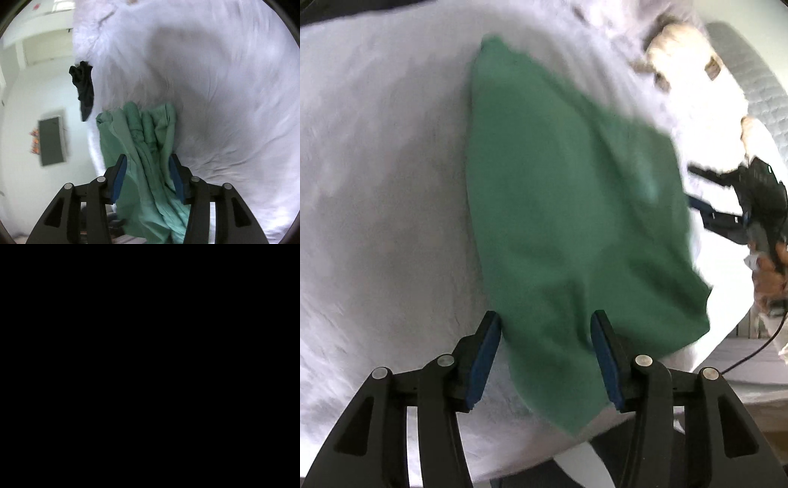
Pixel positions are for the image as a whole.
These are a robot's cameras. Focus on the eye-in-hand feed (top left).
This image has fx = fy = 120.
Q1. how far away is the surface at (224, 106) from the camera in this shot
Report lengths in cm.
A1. 7.6 cm

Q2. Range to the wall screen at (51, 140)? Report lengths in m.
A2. 1.115 m

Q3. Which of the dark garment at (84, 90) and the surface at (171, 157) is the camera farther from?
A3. The dark garment at (84, 90)

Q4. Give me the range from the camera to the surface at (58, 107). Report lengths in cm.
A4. 137.2 cm

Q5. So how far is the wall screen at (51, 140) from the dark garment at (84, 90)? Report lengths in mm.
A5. 1184 mm

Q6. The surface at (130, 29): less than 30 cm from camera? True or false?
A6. True

